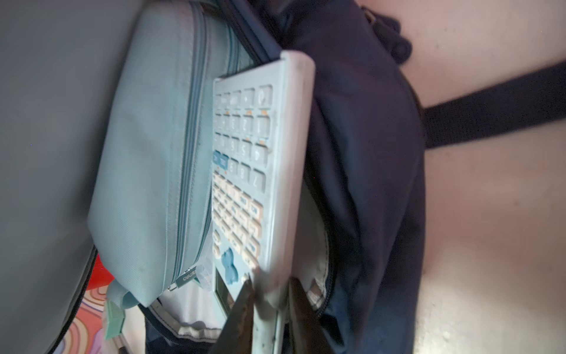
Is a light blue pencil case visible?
yes
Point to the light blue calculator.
(260, 153)
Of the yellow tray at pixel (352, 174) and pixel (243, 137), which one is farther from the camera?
I can't answer that: there isn't a yellow tray in the photo.
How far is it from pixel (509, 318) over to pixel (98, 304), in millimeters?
The distance from pixel (509, 318) to pixel (98, 304) is 844 millimetres.
